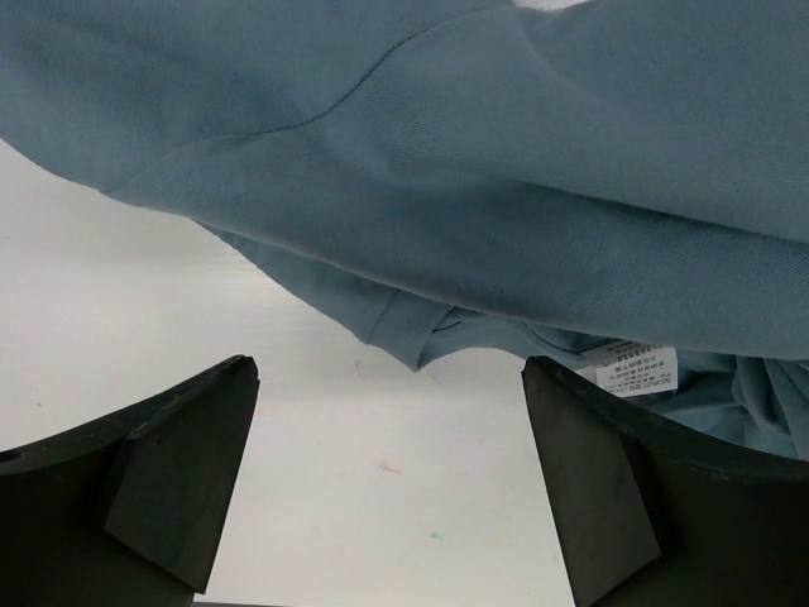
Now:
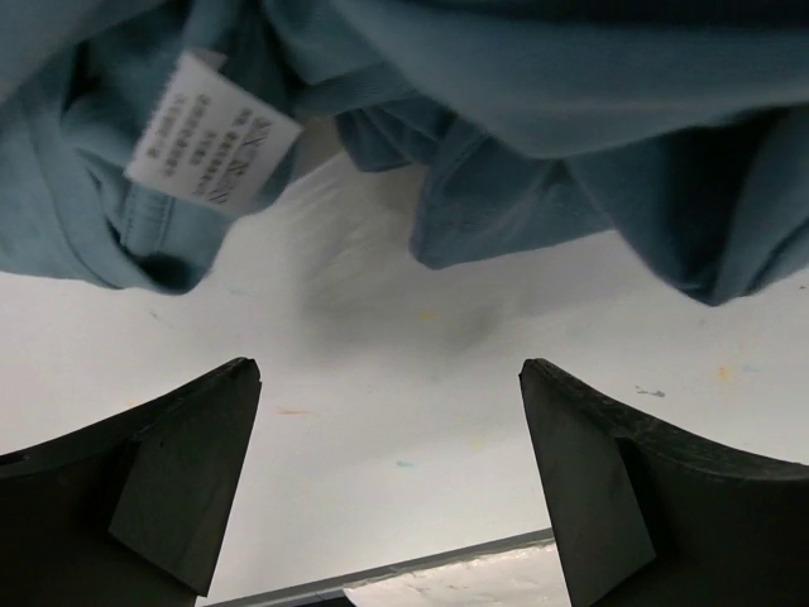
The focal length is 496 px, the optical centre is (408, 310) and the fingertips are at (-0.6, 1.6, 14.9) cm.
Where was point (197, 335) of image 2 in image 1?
[375, 391]
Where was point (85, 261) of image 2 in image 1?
[378, 326]
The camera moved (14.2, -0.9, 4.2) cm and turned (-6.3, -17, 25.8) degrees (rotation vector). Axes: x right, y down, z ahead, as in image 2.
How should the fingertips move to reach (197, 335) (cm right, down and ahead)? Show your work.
Same point in image 1: (375, 391)
Lens distortion: small
Without the rotation = (375, 391) rotated by (6.3, 17, -25.8) degrees = (547, 312)
Parallax in x = 547 - 197 = 350 px
Pixels from centre = 547 - 408 = 139 px
Depth = (focal length * move right - pixels from centre * move ahead) / parallax = (496 * 14.2 - 139 * 4.2) / 350 = (7043.2 - 583.8) / 350 = 6459.4 / 350 = 18.5 cm
Right of the camera = (x - centre x) * depth / focal length = (197 - 408) * 18.5 / 496 = -7.9 cm
Down from the camera = (y - centre y) * depth / focal length = (335 - 310) * 18.5 / 496 = 0.9 cm
Offset = (right, down, depth) - fingertips = (-7.9, 0.9, 18.5) - (-0.6, 1.6, 14.9) = (-7.3, -0.7, 3.6) cm
Would closing now pinch that exact spot? no
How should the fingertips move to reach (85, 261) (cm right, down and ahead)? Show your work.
Same point in image 1: (378, 326)
Lens distortion: small
Without the rotation = (378, 326) rotated by (6.3, 17, -25.8) degrees = (520, 251)
Parallax in x = 520 - 85 = 435 px
Pixels from centre = 520 - 408 = 112 px
Depth = (focal length * move right - pixels from centre * move ahead) / parallax = (496 * 14.2 - 112 * 4.2) / 435 = (7043.2 - 470.4) / 435 = 6572.8 / 435 = 15.1 cm
Right of the camera ≈ -10.0 cm
Down from the camera ≈ -1.5 cm
Offset = (right, down, depth) - fingertips = (-10.0, -1.5, 15.1) - (-0.6, 1.6, 14.9) = (-9.4, -3.1, 0.2) cm
Would closing now pinch that exact spot? no
